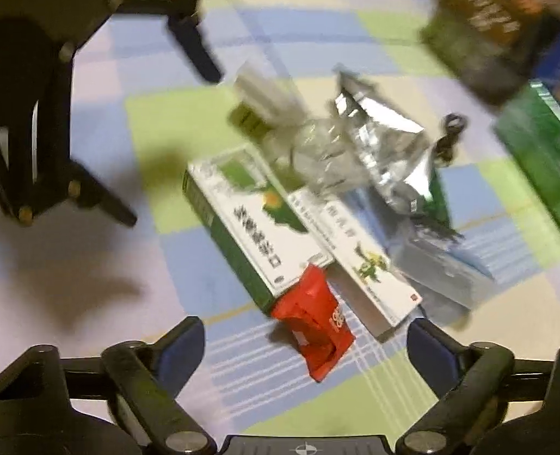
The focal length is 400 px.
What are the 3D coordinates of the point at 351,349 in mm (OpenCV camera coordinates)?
(49, 86, 275)

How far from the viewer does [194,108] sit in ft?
1.161

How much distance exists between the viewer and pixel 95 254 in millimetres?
259

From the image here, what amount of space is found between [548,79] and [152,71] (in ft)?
1.440

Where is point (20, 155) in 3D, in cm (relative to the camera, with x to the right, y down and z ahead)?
(-11.0, -3.0, 14.6)

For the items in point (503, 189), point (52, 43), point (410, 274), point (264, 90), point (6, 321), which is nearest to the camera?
point (52, 43)

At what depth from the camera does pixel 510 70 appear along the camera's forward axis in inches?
17.06

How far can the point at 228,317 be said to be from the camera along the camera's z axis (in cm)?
26.5

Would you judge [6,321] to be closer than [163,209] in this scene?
Yes

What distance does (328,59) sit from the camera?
0.450m

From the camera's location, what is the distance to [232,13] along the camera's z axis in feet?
1.488

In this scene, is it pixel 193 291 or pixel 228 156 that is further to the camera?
pixel 228 156

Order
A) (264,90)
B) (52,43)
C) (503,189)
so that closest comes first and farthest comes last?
1. (52,43)
2. (264,90)
3. (503,189)

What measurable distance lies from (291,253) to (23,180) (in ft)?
0.562

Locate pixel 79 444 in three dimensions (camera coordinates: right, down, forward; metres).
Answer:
(-0.031, 0.033, 0.051)

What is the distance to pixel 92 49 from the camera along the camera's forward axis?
36.0 cm

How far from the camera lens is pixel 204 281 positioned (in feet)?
0.896

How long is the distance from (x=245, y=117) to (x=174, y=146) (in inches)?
2.98

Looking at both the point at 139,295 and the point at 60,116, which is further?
the point at 139,295

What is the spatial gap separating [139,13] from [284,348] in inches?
8.81

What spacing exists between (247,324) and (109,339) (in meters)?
0.092

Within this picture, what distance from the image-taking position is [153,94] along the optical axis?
0.350m

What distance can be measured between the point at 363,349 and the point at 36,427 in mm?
252
